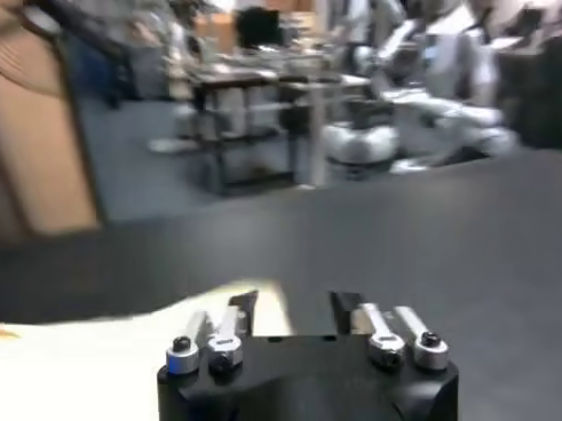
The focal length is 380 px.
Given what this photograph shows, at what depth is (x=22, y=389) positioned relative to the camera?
29.2 centimetres

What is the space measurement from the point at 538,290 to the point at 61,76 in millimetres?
1335

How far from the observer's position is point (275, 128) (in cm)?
405.0

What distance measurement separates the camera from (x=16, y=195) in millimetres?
891

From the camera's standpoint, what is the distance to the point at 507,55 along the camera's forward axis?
342.7 centimetres

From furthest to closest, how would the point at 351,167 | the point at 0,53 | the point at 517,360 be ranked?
the point at 351,167 → the point at 0,53 → the point at 517,360

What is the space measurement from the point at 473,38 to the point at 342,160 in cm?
142.1

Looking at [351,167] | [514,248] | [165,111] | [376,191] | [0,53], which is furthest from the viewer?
[165,111]

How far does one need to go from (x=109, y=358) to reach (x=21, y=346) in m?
0.087

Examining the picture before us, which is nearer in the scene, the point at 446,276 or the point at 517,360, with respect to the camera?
the point at 517,360

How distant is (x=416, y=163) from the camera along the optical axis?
2.318m

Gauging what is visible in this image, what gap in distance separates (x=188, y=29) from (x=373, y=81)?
7.245ft

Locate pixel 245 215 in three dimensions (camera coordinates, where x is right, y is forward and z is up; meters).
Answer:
(-0.052, 0.547, -0.008)

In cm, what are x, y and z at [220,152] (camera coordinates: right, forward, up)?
(-38.9, 240.8, 36.9)

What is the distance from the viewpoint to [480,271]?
0.418 m

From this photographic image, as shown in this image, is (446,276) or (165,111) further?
(165,111)

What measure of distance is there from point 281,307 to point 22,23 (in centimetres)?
113.4

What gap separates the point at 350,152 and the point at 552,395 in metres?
2.720

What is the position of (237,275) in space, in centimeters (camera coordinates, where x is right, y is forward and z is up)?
(-4.9, 42.3, -7.3)

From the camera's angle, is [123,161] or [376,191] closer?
[376,191]

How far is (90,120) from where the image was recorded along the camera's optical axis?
4.647 metres

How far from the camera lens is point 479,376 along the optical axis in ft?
0.969

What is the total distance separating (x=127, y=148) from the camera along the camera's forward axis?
360.0 cm
